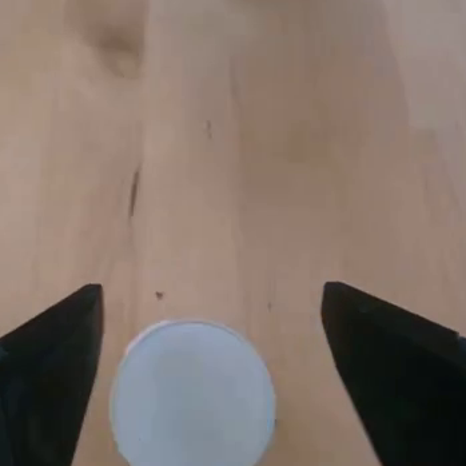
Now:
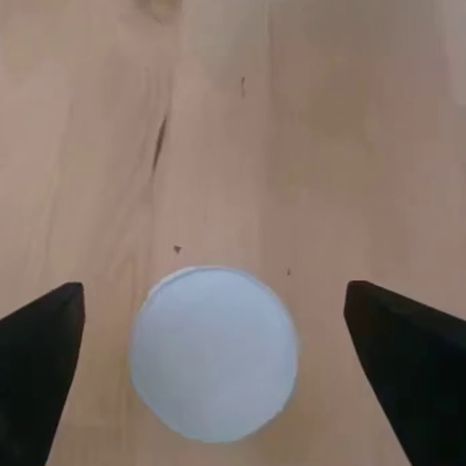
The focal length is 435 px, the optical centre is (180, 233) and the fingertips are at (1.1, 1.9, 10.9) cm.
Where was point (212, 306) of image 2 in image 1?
[191, 355]
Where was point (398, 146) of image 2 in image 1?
[364, 173]
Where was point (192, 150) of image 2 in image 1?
[167, 195]
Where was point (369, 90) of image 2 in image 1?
[331, 123]
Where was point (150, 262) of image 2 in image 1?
[133, 312]
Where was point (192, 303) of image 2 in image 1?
[172, 351]
